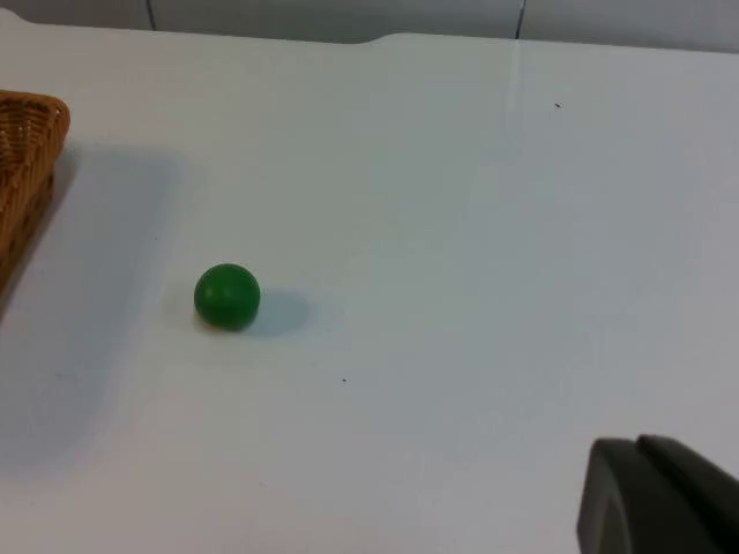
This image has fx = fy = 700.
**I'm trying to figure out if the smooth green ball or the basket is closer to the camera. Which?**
The smooth green ball

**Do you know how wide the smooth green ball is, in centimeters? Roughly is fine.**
Around 4cm

